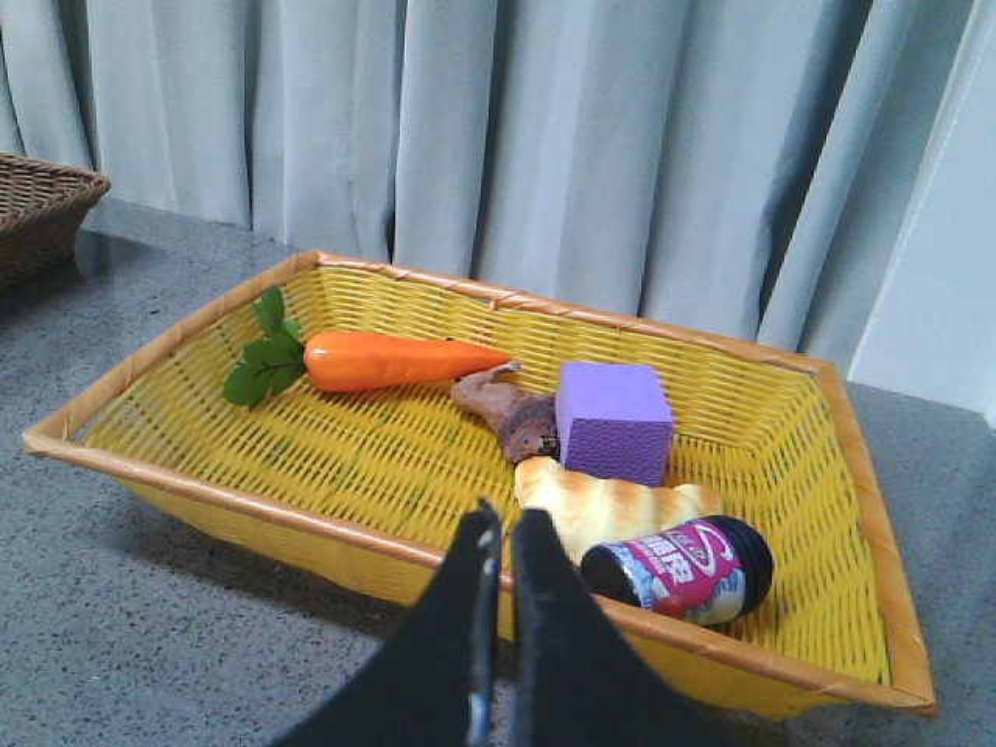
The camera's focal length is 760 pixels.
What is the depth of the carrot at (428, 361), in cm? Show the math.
True span ≈ 13.4 cm
Edges: (305, 361), (506, 361)
Span in the image = 506 - 305 = 201 px
Depth = focal length * true span / span in the image = 760 * 13.4 / 201 = 50.7 cm
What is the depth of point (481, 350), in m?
0.53
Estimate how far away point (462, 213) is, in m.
0.69
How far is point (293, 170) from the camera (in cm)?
70.3
